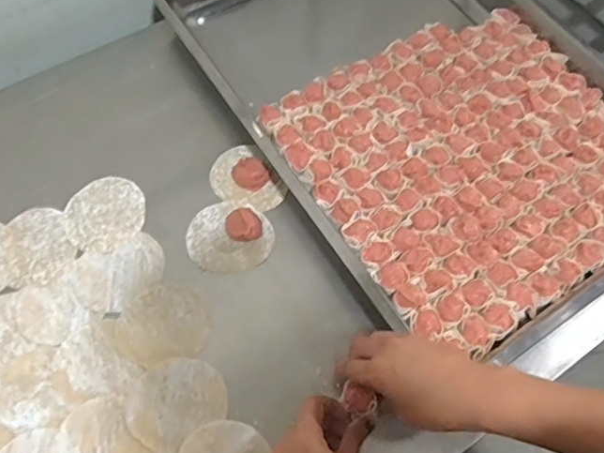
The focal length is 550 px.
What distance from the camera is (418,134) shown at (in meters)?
0.59

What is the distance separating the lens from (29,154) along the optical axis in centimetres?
61.8

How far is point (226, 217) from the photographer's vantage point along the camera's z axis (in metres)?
0.58

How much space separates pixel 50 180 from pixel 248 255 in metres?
0.23

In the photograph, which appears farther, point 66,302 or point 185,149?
point 185,149

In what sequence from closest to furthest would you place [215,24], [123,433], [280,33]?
1. [123,433]
2. [215,24]
3. [280,33]

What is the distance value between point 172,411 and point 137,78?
392 mm

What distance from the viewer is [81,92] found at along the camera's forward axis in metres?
0.66

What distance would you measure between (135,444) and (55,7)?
1.662ft

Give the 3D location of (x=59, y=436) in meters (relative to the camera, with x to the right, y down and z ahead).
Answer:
(-0.210, 0.182, 0.484)

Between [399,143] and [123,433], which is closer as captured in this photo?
[123,433]

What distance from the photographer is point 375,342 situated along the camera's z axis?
441 millimetres

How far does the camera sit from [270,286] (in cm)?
54.4

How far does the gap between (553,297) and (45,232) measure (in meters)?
0.51

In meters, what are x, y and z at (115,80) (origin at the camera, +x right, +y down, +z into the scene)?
(-0.220, -0.174, 0.664)

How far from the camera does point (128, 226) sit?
576mm

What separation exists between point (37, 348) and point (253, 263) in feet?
0.70

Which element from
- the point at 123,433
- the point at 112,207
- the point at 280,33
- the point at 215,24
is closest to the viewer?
the point at 123,433

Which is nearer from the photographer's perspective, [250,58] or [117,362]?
[117,362]

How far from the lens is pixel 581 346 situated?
20.41 inches

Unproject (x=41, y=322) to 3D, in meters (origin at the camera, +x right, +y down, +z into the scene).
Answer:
(-0.246, 0.091, 0.530)

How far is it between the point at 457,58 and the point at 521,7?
0.406 feet

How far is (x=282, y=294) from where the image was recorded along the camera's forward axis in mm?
540
